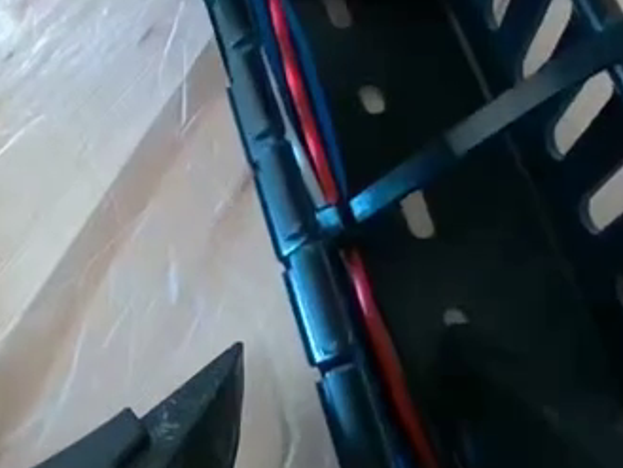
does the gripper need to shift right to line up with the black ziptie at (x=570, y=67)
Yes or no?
Yes
